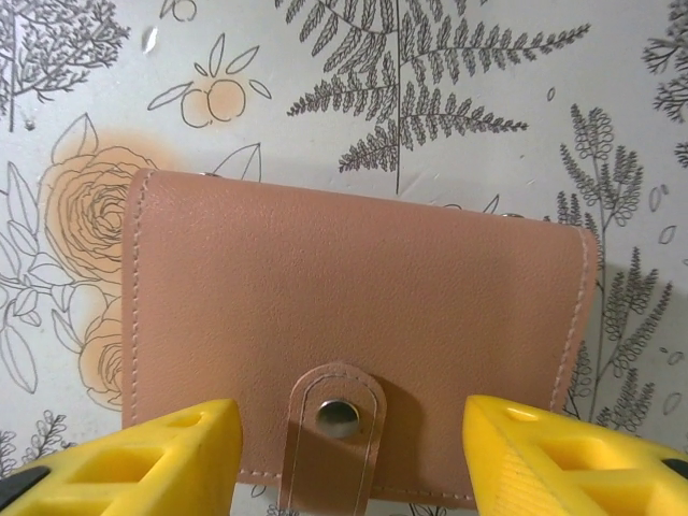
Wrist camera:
I want to know how far point 591,101 is from the camera. (in centimetres) No need to be exact. Don't use digits.
Eleven centimetres.
Which is farther away in this picture, point 617,385 or the card holder seen at 355,324?
Point 617,385.
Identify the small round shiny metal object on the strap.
It is a metal snap button.
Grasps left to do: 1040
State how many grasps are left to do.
There are 1040 grasps left to do.
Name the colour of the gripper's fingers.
The gripper's fingers are yellow.
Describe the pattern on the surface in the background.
It has line drawings of plants, including ferns, leaves and flowers.
